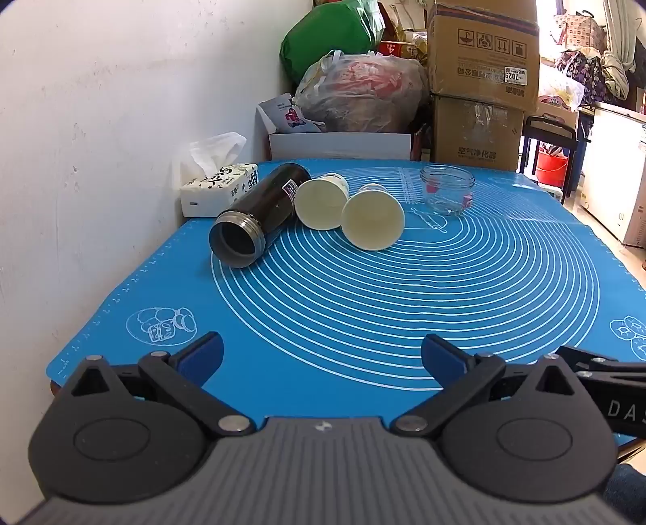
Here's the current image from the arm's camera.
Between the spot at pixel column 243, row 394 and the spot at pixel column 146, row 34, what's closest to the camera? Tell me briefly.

It's the spot at pixel column 243, row 394.

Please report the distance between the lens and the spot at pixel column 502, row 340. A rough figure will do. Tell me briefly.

The depth is 212 millimeters.

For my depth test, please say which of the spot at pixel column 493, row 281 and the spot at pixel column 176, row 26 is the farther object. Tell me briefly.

The spot at pixel column 176, row 26 sits farther back.

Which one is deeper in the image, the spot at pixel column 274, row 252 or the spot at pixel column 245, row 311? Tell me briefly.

I think the spot at pixel column 274, row 252.

